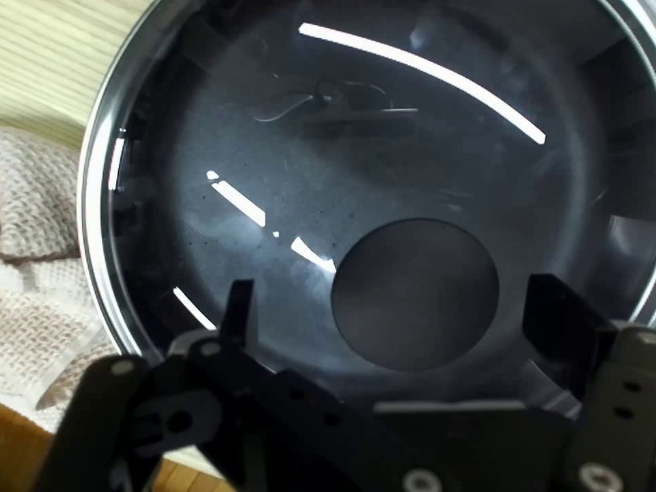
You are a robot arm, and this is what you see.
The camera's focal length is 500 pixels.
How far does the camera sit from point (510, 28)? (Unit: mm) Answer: 253 millimetres
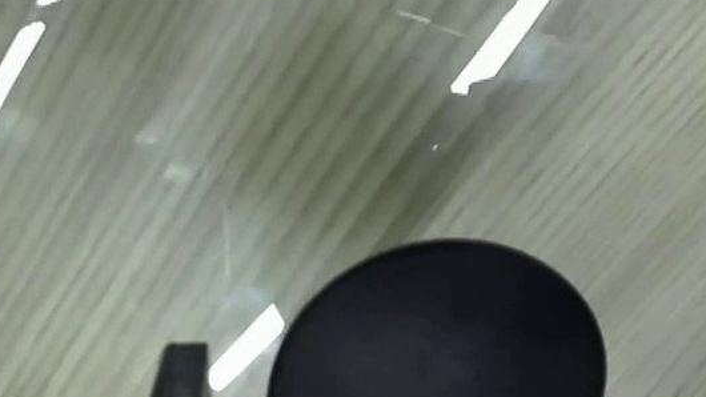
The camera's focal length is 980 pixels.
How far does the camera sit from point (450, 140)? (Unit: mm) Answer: 223 millimetres
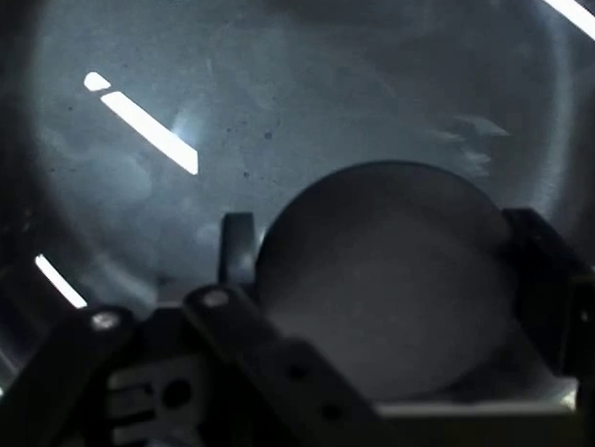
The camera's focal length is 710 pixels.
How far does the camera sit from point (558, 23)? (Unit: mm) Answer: 275 millimetres
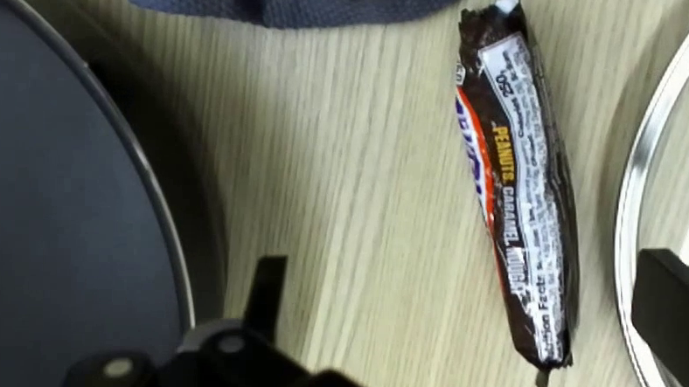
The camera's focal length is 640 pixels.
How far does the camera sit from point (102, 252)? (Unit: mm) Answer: 304 millimetres
